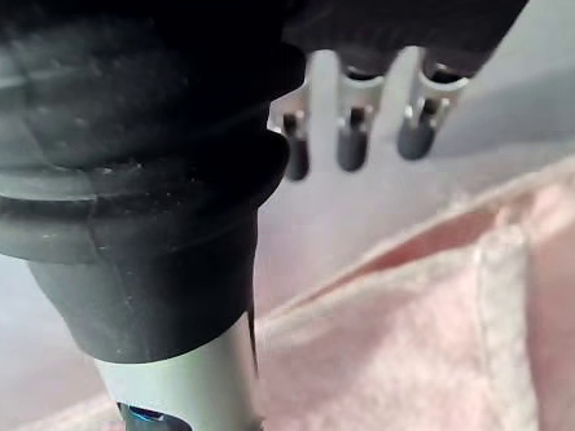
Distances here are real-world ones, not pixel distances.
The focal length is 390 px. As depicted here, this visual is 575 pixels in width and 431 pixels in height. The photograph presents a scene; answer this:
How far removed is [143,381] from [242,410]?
0.02m

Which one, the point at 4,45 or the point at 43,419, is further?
the point at 43,419

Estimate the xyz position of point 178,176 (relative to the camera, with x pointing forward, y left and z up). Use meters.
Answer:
(0.056, 0.015, 0.005)

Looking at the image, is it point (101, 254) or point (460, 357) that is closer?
point (101, 254)

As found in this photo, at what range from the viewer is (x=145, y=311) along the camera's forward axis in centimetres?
6.6

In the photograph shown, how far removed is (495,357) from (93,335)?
0.735 feet

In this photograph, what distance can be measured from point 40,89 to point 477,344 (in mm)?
236

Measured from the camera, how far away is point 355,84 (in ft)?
0.42

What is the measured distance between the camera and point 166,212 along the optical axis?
5.7cm

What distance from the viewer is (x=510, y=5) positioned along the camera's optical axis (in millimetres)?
69

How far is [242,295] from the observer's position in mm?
78

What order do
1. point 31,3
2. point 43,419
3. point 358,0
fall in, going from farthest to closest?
point 43,419 → point 358,0 → point 31,3

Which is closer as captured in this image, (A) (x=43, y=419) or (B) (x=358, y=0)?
(B) (x=358, y=0)

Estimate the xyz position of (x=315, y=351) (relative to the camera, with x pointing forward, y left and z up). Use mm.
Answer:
(211, -15, -73)

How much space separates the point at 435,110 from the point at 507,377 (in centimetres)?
16.9

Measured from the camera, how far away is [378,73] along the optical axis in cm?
10.2

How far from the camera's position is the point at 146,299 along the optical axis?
65 mm

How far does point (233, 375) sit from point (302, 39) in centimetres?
6.8

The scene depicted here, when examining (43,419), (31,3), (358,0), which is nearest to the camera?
(31,3)

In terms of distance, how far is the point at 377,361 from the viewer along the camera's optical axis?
217mm

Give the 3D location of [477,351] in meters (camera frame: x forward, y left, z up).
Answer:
(0.219, -0.109, -0.078)

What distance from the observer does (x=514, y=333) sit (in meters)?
0.22

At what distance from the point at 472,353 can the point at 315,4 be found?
222mm
